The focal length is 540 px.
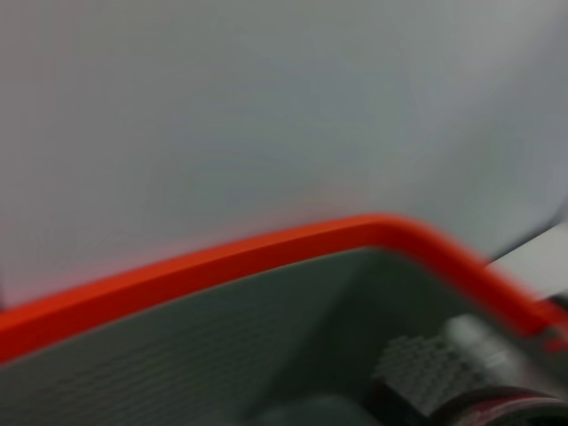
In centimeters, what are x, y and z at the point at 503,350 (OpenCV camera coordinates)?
(13.8, 8.2, 33.5)

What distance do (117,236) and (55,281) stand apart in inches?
1.30

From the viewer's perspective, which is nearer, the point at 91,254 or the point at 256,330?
the point at 91,254

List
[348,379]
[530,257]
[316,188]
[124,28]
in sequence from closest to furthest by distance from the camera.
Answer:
[124,28] < [316,188] < [348,379] < [530,257]

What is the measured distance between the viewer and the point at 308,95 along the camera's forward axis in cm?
27.8

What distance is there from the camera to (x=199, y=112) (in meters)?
0.239

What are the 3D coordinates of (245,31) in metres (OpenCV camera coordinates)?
(-0.014, -0.078, 0.230)

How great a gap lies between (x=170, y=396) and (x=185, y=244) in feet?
0.374

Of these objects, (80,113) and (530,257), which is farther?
(530,257)

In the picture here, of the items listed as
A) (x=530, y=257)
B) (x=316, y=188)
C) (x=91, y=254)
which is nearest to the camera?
(x=91, y=254)

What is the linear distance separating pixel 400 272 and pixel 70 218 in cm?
22.4

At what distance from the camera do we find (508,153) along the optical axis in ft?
1.681

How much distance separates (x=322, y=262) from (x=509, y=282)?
114mm

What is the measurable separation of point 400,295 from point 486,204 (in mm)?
229

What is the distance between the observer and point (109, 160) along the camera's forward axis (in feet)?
0.735

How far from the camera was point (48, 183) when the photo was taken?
0.702 ft

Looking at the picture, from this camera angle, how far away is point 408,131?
36.4 cm

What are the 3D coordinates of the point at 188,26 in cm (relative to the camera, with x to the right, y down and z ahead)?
(-3.5, -7.4, 21.2)

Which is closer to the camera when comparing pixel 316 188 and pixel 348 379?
pixel 316 188

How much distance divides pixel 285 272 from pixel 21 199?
164 mm

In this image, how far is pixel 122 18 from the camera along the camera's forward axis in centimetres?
19.4

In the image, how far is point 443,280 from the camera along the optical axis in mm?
354

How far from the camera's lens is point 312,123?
0.293 metres
